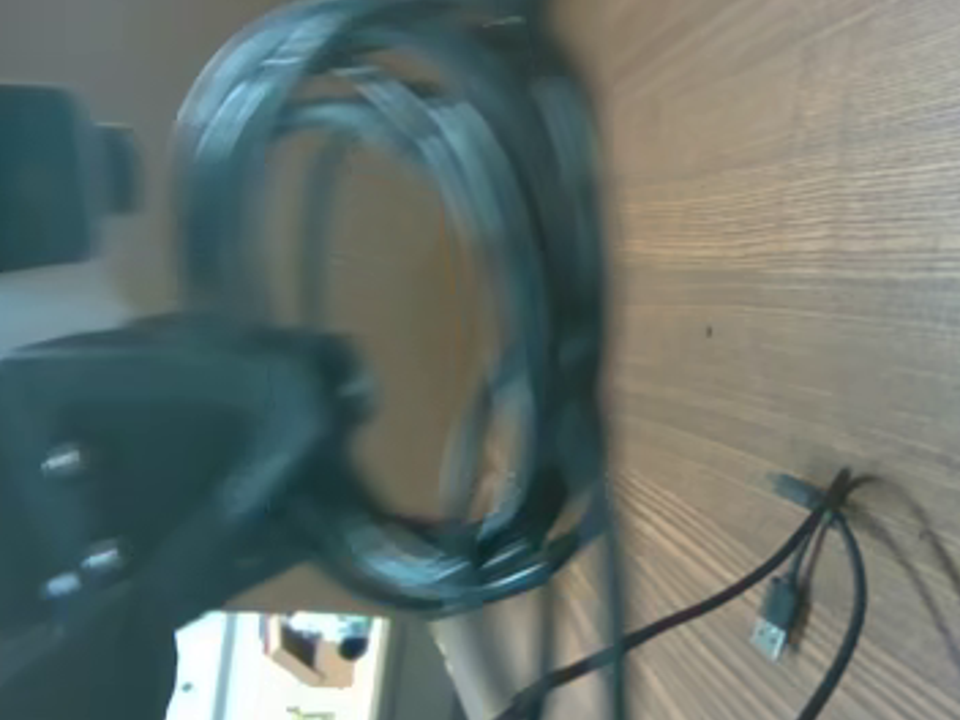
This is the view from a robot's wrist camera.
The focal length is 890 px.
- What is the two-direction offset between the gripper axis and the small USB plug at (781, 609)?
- right by 6.8 cm and down by 18.4 cm
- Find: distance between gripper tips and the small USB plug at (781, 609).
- 27.7 cm
